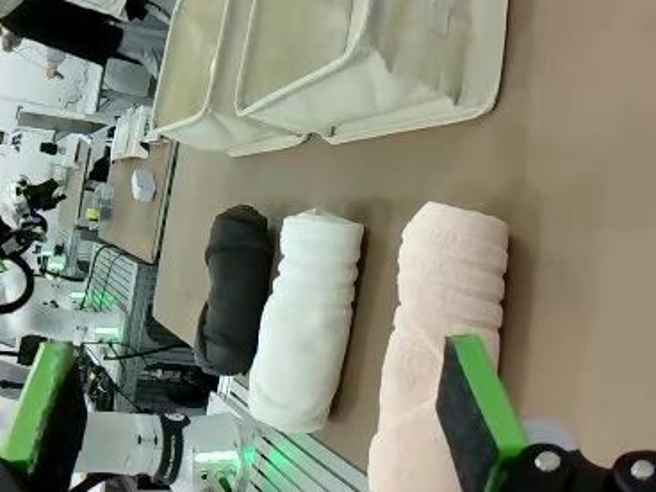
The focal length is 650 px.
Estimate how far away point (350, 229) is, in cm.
60.1
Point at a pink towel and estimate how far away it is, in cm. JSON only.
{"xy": [453, 252], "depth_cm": 42.8}
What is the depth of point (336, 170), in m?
0.713
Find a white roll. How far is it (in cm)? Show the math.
Location: (305, 319)
Edge pixels: (283, 430), (329, 214)
Apparent span = sqrt((329 - 283)**2 + (430 - 214)**2) = 221 px
Physical span ~ 21.1 cm
Depth = focal length * physical span / apparent span = 650 * 21.1 / 221 = 62.1 cm
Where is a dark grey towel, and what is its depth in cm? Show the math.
Location: (239, 254)
Edge pixels: (222, 373), (246, 205)
Apparent span = sqrt((246 - 222)**2 + (373 - 205)**2) = 170 px
Physical span ~ 20.9 cm
Depth = focal length * physical span / apparent span = 650 * 20.9 / 170 = 79.9 cm
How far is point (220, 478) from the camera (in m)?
1.047
